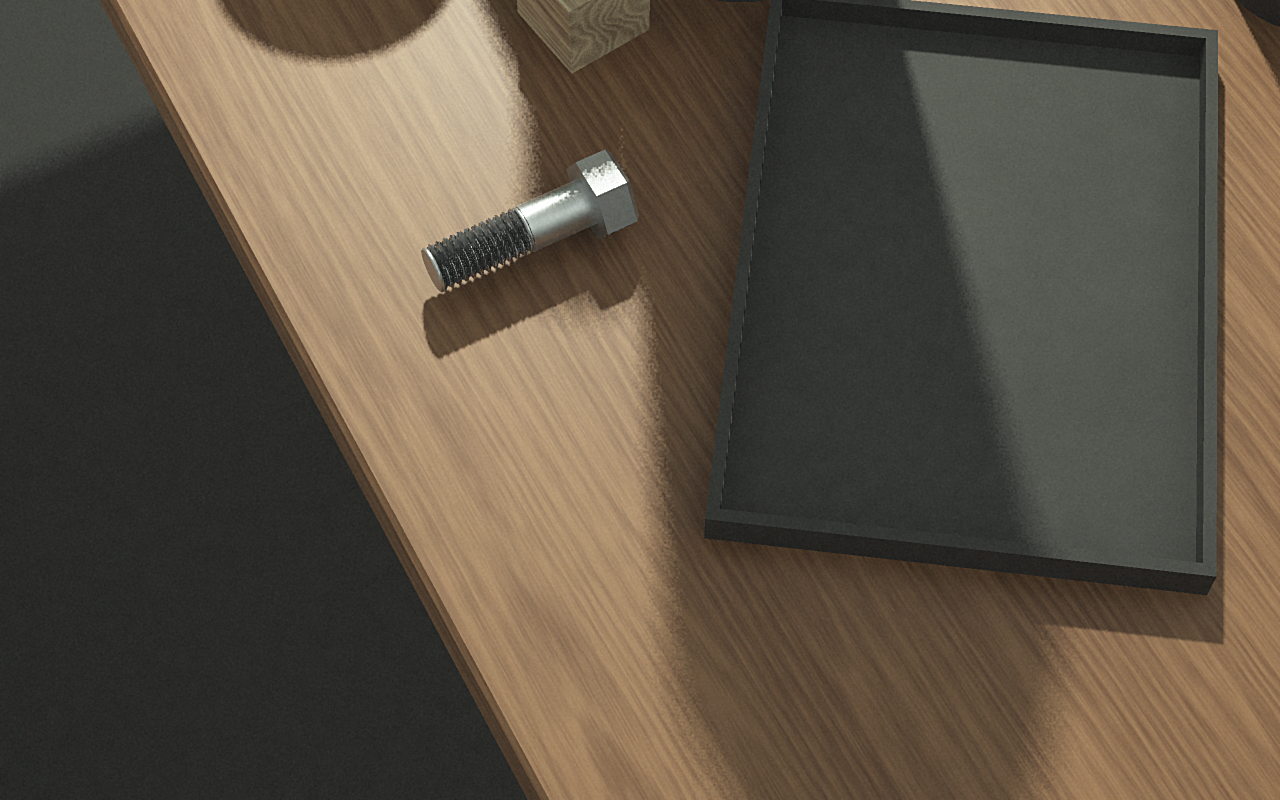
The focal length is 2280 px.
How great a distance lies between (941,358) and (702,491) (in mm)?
88

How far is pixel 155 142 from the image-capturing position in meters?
1.698

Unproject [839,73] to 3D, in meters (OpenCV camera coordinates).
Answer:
(0.067, -0.110, 0.766)

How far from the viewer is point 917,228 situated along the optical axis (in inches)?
28.95

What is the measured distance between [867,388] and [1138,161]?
0.415ft

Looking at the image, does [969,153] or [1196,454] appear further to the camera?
[969,153]

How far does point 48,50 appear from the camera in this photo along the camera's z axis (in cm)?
174.1

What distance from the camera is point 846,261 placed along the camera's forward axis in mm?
729

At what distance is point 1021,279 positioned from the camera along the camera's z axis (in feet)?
2.381

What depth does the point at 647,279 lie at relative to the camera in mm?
730

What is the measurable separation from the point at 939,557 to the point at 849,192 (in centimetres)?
13.4

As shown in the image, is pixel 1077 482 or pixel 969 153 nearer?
pixel 1077 482

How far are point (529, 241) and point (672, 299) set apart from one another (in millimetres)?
49

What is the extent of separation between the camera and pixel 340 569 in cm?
152.5

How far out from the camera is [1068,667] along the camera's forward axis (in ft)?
2.177

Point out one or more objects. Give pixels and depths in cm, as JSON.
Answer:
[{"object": "bolt", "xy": [538, 222], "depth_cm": 71.7}]

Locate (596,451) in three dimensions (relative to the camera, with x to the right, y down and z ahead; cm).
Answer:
(-1.3, 1.6, 69.9)
